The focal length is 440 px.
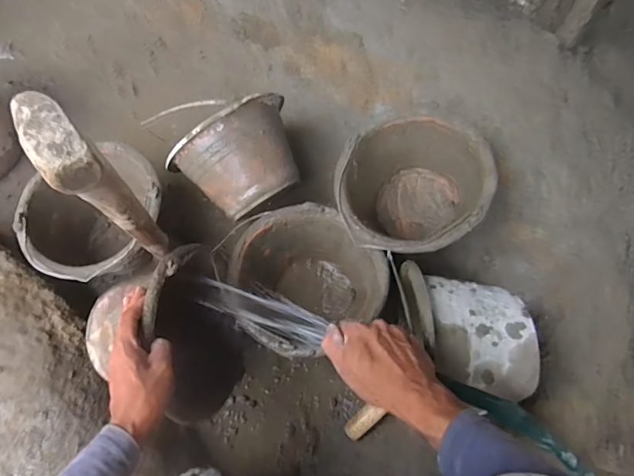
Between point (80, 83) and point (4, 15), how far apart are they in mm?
285

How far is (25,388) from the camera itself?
60.7cm

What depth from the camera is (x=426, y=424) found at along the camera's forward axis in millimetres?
428

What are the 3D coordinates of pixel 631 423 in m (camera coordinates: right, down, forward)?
(0.488, 0.289, 0.720)

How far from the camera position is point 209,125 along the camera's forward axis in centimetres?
73.4

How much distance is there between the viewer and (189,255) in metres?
0.640

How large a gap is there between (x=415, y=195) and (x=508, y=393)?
0.403m

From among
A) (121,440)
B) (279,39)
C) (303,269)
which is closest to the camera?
(121,440)

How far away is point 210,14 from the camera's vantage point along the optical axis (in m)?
1.077

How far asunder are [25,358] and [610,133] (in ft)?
3.510

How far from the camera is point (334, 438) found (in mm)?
765

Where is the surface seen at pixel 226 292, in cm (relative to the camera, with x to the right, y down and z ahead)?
(-13.9, 8.4, 67.2)

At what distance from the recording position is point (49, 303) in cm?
70.3

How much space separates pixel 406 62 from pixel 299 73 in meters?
0.237

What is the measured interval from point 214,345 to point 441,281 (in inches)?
15.95

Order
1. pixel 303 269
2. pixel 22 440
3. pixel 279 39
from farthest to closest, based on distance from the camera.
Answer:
pixel 279 39, pixel 303 269, pixel 22 440

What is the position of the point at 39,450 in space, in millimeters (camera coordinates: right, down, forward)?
(-376, 288, 591)

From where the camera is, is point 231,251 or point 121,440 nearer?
point 121,440

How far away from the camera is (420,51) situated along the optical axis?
0.895m

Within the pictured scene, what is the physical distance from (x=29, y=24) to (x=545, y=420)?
4.511 ft

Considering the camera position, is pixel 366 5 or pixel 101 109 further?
pixel 101 109

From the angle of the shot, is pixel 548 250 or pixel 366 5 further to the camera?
pixel 366 5

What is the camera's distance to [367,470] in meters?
0.737
